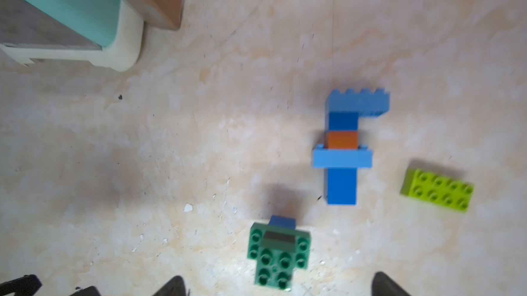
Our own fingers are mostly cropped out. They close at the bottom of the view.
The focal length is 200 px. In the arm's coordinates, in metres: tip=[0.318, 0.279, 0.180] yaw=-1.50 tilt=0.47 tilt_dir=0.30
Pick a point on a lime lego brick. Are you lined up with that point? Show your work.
Lime lego brick: pixel (443, 191)
Spot straight below the gripper: (293, 212)
Gap right in the picture: about 0.169 m
Gap up in the picture: about 0.031 m
Picture right, in the arm's axes = (cos(yaw), sin(yaw)) = (cos(-1.50), sin(-1.50)) = (0.071, -0.997)
Picture up, in the arm's axes = (-sin(yaw), cos(yaw)) = (0.997, 0.071)
Move = gap right * picture right + gap up * picture up = 0.169 * (0.071, -0.997) + 0.031 * (0.997, 0.071) = (0.043, -0.166) m
New position = tip + move = (0.318, 0.279) + (0.043, -0.166) = (0.361, 0.113) m
Length of the move = sqrt(0.043^2 + (-0.166)^2) = 0.171 m
Lined up (within 0.02 m)? 0.171 >= 0.02, so no
